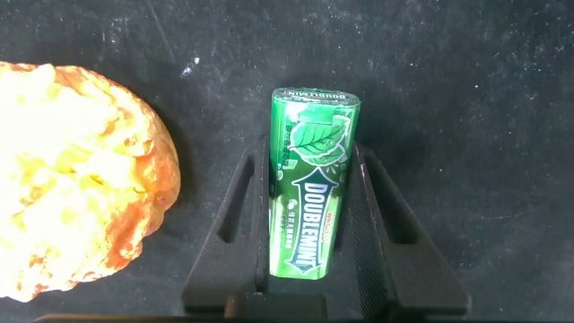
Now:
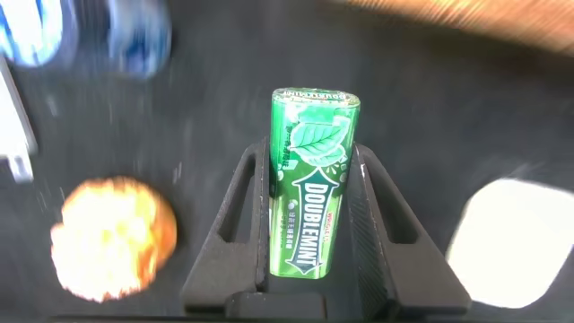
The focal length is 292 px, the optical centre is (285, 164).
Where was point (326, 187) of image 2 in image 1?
moved
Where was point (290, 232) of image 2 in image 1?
moved
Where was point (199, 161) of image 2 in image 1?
[242, 44]
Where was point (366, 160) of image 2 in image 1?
on the gripper
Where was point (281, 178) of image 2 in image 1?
moved
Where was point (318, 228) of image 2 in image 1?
moved
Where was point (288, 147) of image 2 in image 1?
moved
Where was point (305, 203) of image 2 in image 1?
moved
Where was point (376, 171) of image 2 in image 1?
on the gripper
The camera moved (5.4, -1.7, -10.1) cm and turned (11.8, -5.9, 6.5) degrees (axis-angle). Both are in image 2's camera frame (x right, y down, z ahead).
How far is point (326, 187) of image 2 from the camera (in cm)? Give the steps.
In image 1: it moved, so can't triangulate
Estimated depth ≈ 11.0 cm
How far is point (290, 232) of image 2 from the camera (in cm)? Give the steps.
In image 1: it moved, so can't triangulate
Estimated depth ≈ 12.0 cm
